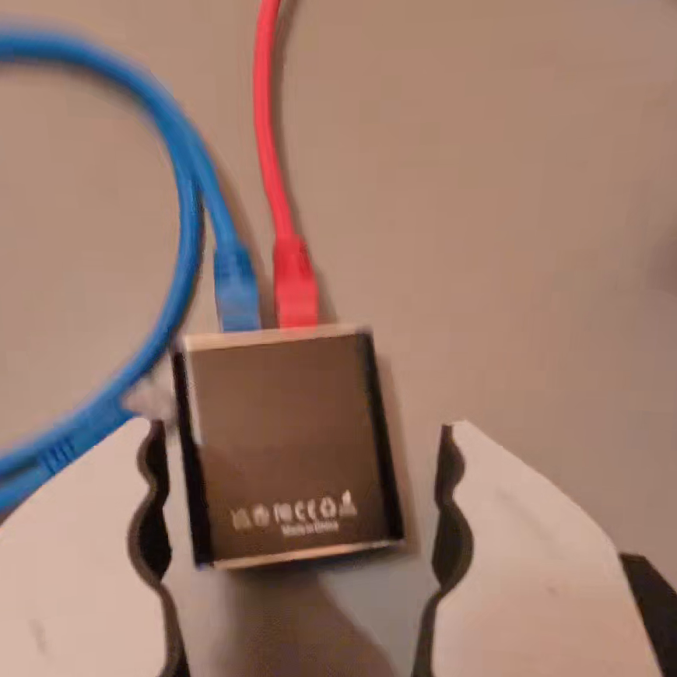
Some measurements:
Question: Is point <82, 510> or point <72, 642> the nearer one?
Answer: point <72, 642>

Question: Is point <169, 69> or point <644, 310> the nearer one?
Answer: point <644, 310>

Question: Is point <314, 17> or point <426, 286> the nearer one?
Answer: point <426, 286>

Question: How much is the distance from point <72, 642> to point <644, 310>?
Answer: 17.2 cm

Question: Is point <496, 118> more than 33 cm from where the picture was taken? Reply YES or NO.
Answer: NO

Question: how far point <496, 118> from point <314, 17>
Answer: 6.8 cm

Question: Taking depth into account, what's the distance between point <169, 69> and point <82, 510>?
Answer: 17.4 cm

